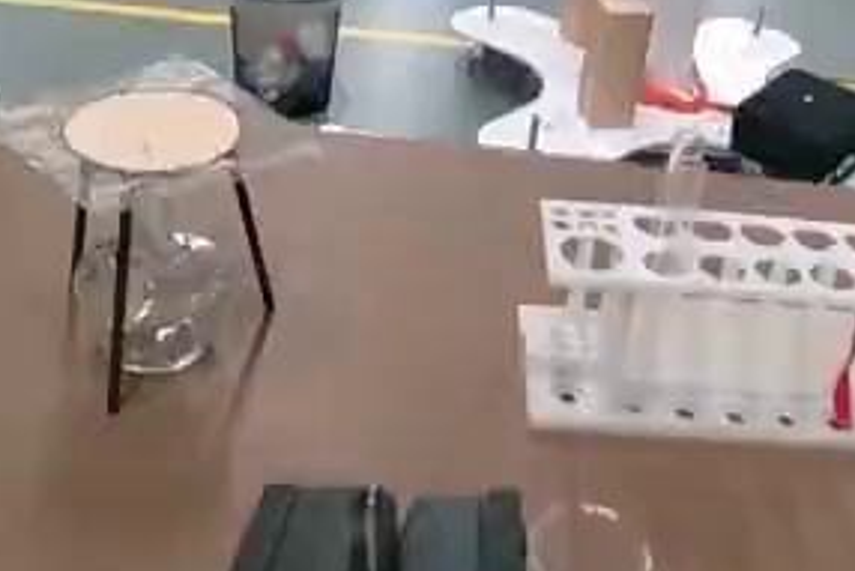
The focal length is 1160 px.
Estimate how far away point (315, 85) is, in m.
2.49
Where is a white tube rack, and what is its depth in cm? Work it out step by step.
Position in the image: (704, 324)
Endpoints: (750, 441), (766, 218)
Size in the image = √((766 − 750)² + (441 − 218)²) = 224 px
Physical size ≈ 11.7 cm
Distance from the camera = focal length × physical size ÷ size in the image = 1160 × 11.7 ÷ 224 = 60.6 cm
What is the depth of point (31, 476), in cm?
53.0
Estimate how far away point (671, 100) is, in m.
2.46
